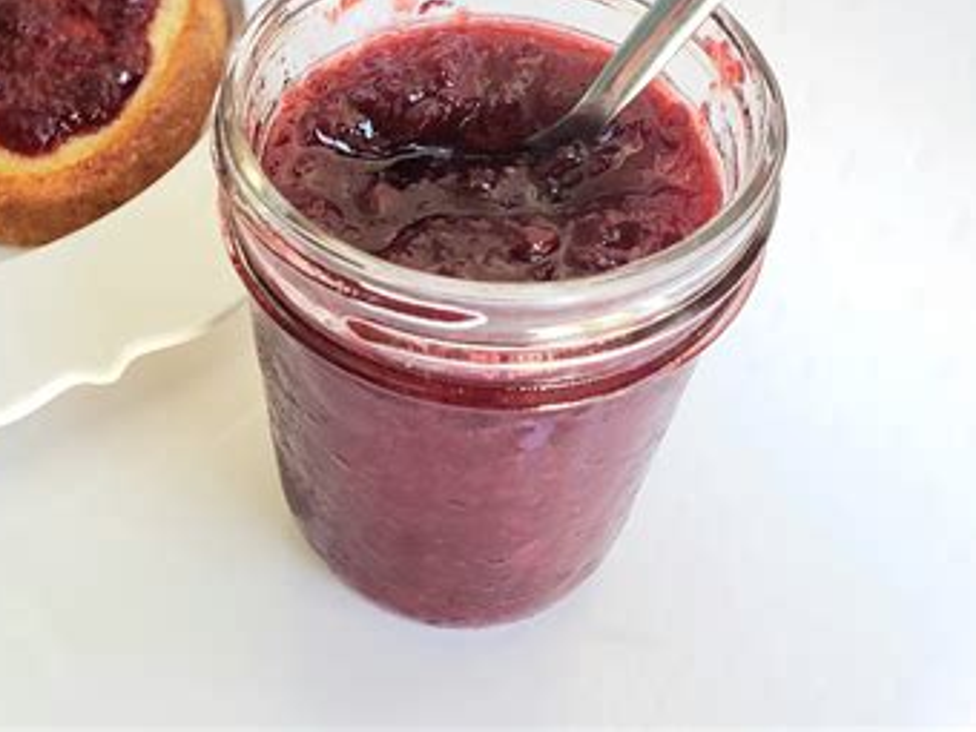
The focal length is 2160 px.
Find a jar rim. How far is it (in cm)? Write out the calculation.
Location: (454, 288)
Edge pixels: (219, 110), (776, 196)
Span in pixels = sqrt((776 - 219)^2 + (196 - 110)^2) = 564 px
Actual span ≈ 7.3 cm
Distance from the camera = focal length * actual span / span in pixels = 2160 * 7.3 / 564 = 28.0 cm
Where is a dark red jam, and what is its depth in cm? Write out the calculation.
Location: (495, 213)
Edge pixels: (449, 621), (495, 24)
Span in pixels = sqrt((495 - 449)^2 + (621 - 24)^2) = 599 px
Actual span ≈ 8.5 cm
Distance from the camera = focal length * actual span / span in pixels = 2160 * 8.5 / 599 = 30.7 cm
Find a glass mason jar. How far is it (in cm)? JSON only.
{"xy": [463, 366], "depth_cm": 28.3}
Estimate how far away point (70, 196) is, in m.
0.408
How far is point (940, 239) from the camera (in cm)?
40.2
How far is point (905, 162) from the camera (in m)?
0.418
